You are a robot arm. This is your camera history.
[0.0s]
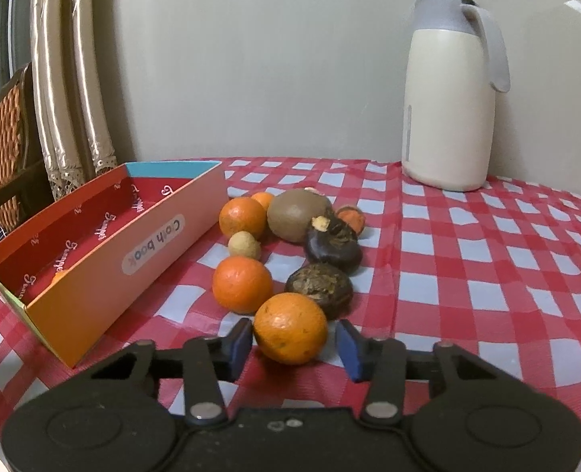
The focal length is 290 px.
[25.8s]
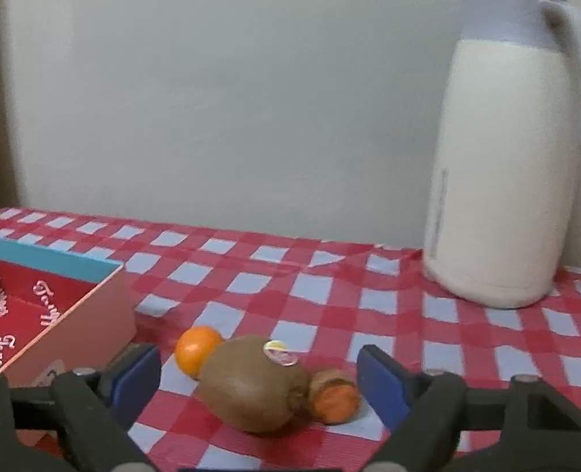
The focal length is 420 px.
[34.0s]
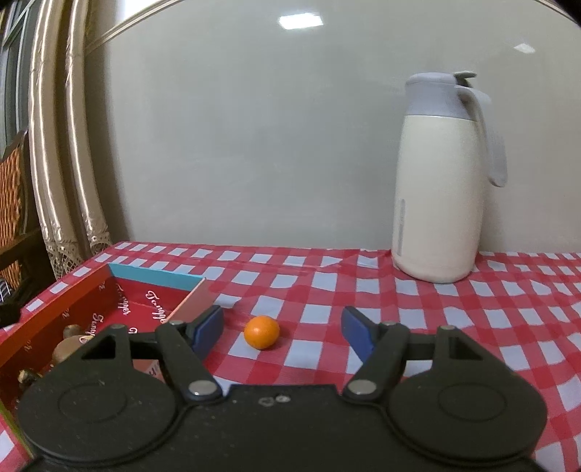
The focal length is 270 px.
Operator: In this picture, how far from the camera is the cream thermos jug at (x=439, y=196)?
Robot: It's 10.7 in away.
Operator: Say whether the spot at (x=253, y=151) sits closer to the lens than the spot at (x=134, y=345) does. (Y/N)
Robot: N.
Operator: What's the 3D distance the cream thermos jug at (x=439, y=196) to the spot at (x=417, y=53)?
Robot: Somewhere around 9.9 in.
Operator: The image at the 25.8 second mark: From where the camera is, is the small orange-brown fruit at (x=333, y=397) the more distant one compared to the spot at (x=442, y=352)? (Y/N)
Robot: N.
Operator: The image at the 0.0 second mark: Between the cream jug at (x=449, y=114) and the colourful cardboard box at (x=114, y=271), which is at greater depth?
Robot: The cream jug.
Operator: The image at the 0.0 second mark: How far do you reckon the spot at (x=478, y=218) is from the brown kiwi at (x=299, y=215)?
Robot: Straight line: 7.9 in.
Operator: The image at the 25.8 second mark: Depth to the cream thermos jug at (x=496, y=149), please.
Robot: Roughly 11.2 in from the viewpoint.
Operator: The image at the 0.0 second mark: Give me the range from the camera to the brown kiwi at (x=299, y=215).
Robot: About 9.5 in.
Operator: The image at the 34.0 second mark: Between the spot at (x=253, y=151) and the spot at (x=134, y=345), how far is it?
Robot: Best guess: 16.7 in.
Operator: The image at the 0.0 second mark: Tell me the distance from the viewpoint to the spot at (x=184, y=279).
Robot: Around 8.9 in.
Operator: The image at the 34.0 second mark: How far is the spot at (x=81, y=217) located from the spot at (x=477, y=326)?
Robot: Straight line: 30.7 in.
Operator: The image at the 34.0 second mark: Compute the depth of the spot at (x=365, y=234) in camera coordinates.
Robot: Roughly 17.8 in.
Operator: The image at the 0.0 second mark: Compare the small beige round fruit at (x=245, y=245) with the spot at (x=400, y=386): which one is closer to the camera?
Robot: Going with the spot at (x=400, y=386).
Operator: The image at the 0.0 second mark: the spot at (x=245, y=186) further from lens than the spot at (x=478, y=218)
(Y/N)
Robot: Y.
